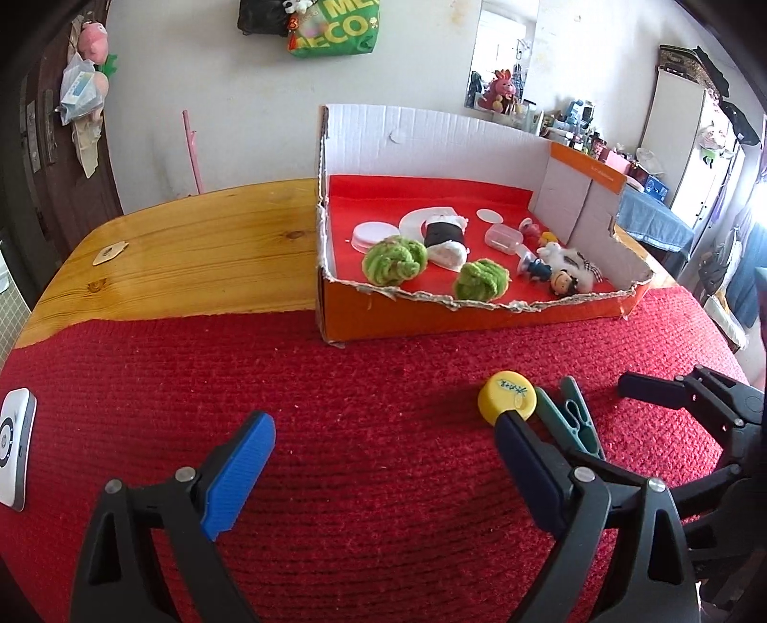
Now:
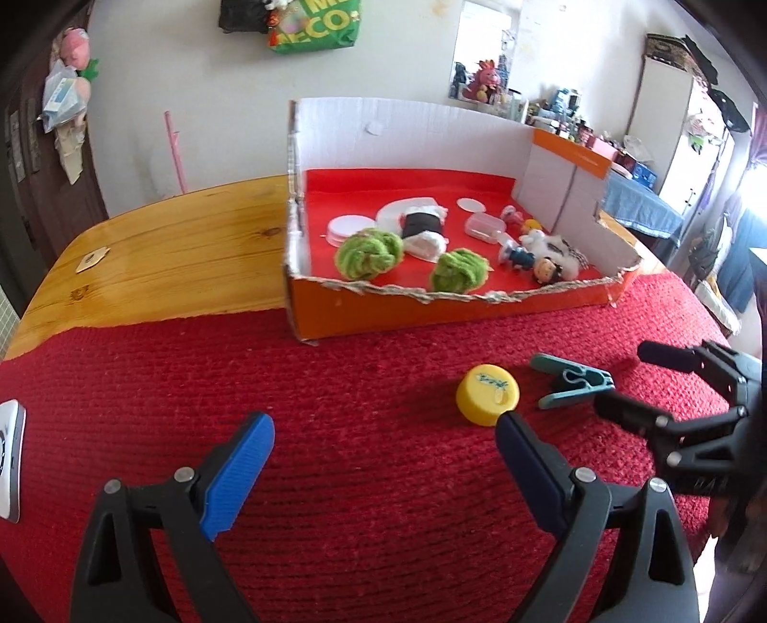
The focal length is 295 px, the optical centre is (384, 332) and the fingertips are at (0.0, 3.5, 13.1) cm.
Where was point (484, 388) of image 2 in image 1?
[505, 394]
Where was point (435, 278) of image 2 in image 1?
[459, 286]
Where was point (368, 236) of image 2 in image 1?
[395, 244]
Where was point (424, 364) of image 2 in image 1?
[447, 369]
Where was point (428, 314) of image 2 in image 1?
[452, 321]
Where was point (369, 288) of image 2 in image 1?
[400, 294]
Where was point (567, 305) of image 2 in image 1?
[581, 317]
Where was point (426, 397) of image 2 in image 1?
[449, 400]
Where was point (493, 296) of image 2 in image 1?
[516, 305]
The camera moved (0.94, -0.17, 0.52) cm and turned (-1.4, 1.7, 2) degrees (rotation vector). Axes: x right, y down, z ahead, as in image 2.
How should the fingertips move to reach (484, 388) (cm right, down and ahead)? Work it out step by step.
Match in image 1: (505, 394)
Lens distortion: too large to triangulate
Depth ≈ 13.7 cm
Right of the camera ≈ 4.9 cm
Down from the camera ≈ 2.8 cm
Offset = (right, down, depth) - fingertips = (4.9, 2.8, 13.7) - (0.0, 3.5, 13.1) = (4.9, -0.7, 0.6) cm
Between the fingers? maybe
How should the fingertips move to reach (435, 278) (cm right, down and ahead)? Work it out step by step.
Match in image 1: (459, 286)
Lens distortion: small
With the camera's turn undone = (459, 286) rotated by (1.4, -1.7, -2) degrees = (448, 277)
Disparity in x = 448 - 435 = 13 px
Pixels from centre = 448 - 384 = 64 px
Depth = (focal length * move right - pixels from centre * move ahead) / disparity = (295 * 0.94 - 64 * 0.52) / 13 = (277.3 - 33.28) / 13 = 244.02 / 13 = 18.8 cm
Right of the camera ≈ 3.4 cm
Down from the camera ≈ -3.5 cm
Offset = (right, down, depth) - fingertips = (3.4, -3.5, 18.8) - (0.0, 3.5, 13.1) = (3.4, -7.0, 5.7) cm
Between the fingers? no
